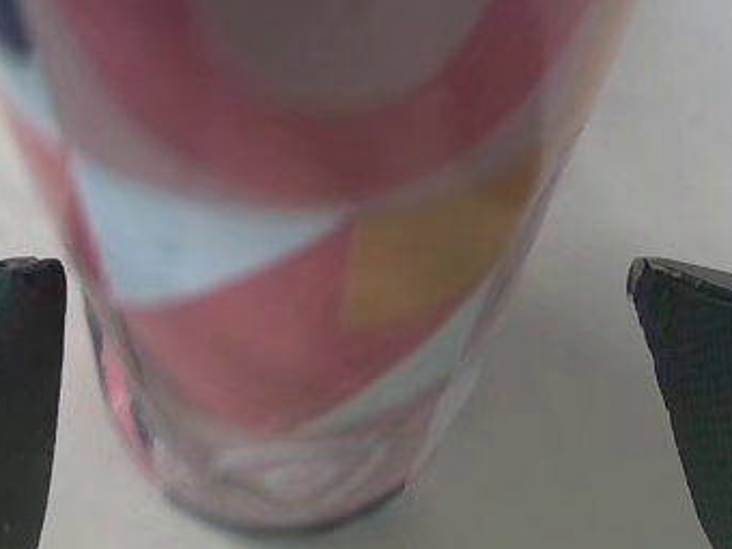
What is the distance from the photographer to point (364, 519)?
133mm

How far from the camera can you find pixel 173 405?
106 millimetres

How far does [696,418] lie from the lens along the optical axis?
0.310 ft

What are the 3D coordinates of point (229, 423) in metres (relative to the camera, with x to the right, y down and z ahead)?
(-0.017, 0.019, 0.106)

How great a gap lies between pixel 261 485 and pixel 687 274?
0.063m

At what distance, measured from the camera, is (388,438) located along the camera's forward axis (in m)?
0.120

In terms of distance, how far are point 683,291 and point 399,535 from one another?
0.197 ft

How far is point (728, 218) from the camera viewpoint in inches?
6.85

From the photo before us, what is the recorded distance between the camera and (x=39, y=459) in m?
0.082

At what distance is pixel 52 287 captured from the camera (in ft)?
0.269

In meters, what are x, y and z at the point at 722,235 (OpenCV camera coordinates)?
(0.068, -0.008, 0.171)

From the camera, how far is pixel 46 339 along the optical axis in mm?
82

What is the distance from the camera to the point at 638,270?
10.3 centimetres

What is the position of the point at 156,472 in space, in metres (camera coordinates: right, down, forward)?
(-0.033, 0.031, 0.131)
